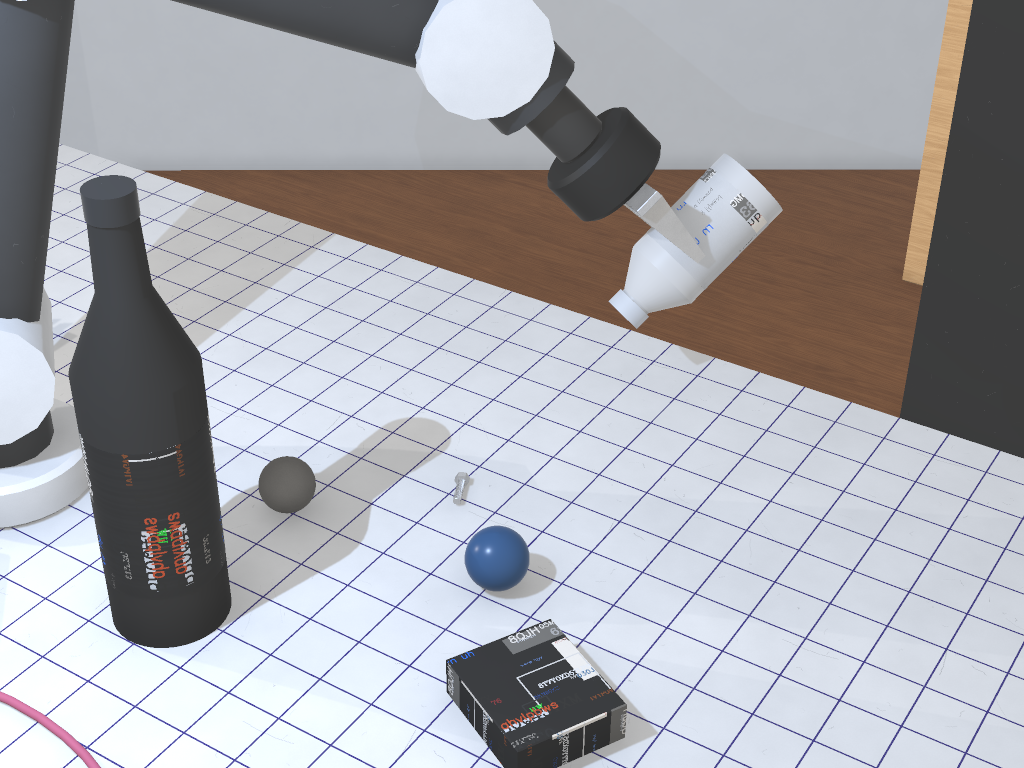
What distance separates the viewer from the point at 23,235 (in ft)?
3.232

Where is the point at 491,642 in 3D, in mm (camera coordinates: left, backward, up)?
(12, -935, -156)

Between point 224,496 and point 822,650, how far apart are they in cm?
42.9

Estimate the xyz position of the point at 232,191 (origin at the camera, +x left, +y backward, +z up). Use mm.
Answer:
(573, -3171, 395)

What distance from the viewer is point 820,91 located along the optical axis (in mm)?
3178

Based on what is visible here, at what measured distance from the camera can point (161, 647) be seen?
0.969 m

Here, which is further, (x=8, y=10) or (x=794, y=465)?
(x=794, y=465)

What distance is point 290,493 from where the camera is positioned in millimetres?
1060

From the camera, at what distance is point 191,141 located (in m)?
3.217

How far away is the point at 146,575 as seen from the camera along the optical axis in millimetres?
937

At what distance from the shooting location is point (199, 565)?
3.111ft

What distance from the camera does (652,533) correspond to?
3.502ft

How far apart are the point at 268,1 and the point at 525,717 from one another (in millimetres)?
468

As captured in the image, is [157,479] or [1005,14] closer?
[157,479]

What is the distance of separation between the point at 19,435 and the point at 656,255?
0.467m

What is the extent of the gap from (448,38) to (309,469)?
30.9 centimetres

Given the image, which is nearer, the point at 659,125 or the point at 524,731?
the point at 524,731
